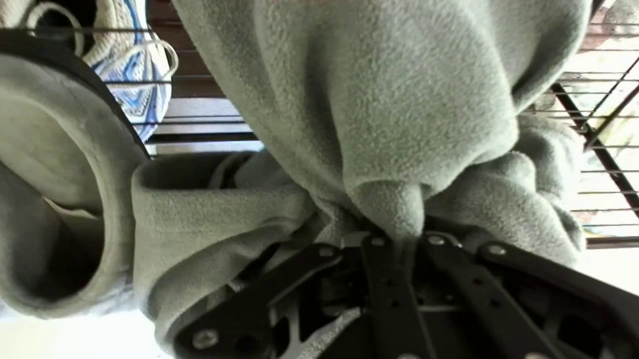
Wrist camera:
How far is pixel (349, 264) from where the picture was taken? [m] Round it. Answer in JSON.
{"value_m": 0.12}

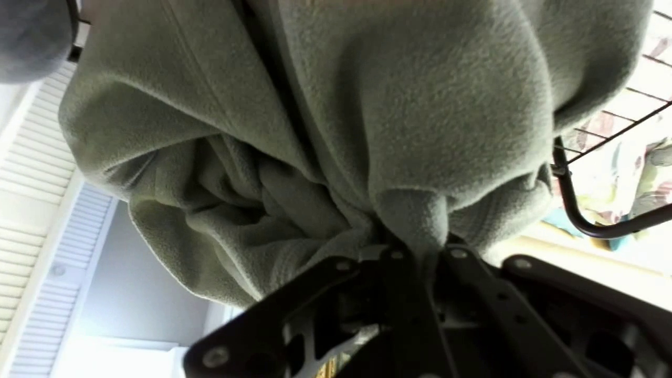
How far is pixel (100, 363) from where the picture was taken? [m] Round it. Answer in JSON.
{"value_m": 2.37}

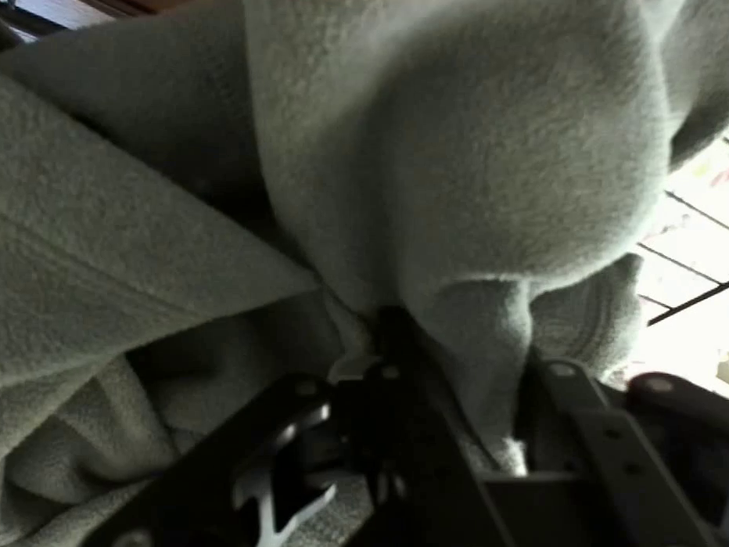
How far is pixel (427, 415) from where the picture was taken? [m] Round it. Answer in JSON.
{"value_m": 0.10}

